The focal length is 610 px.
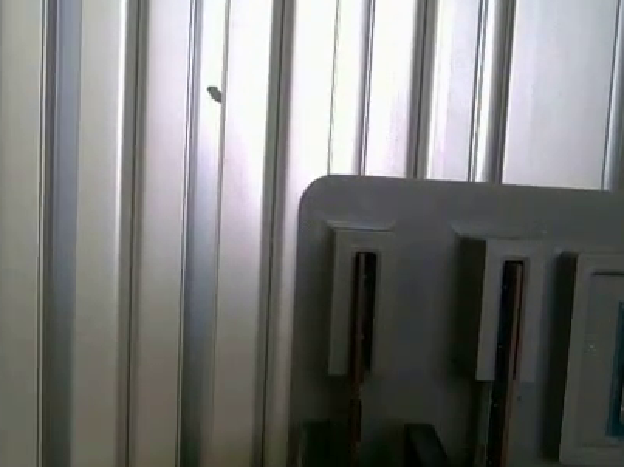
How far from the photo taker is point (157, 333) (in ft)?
0.574

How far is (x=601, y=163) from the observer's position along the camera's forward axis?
0.175 meters

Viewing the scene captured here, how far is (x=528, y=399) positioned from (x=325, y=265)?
0.223 ft

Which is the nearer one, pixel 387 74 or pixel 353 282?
pixel 353 282

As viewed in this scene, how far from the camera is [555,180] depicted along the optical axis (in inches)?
6.87

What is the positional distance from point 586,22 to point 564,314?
0.272ft

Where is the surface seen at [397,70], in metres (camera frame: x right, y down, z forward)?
(0.024, -0.045, 0.174)

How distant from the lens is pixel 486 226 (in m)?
0.165

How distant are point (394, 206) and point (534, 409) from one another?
0.227 ft

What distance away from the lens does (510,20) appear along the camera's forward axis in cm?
17.4

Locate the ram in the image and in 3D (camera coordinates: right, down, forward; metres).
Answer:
[363, 313], at (0.013, 0.020, 0.149)

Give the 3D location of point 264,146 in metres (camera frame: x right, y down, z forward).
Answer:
(-0.013, -0.024, 0.174)

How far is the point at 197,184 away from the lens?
0.571 feet

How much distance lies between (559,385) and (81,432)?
0.449ft

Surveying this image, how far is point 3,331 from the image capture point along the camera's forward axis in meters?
0.174

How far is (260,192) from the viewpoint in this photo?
174 mm

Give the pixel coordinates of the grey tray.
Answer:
(448, 207)

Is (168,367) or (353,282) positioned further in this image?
(168,367)
